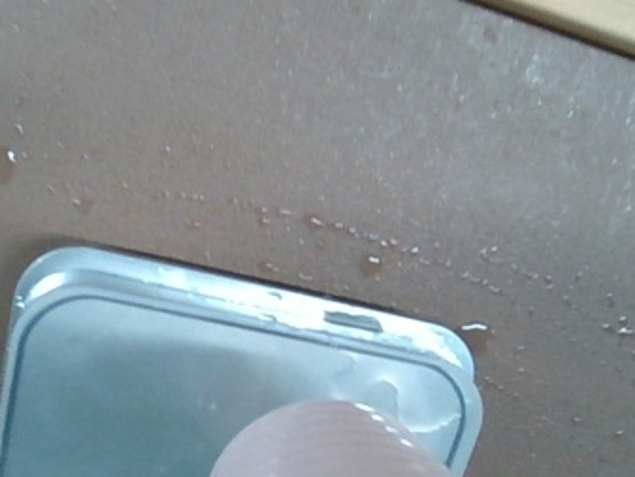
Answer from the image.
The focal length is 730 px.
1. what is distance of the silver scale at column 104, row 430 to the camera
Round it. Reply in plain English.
About 8 inches from the camera.
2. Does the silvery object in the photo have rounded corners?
Yes, it does.
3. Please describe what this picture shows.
The picture shows a silvery rectangular object on a brown surface dotted with droplets, with a pale pink rounded shape in front of it at the bottom edge.
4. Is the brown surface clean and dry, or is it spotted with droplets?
Spotted with droplets
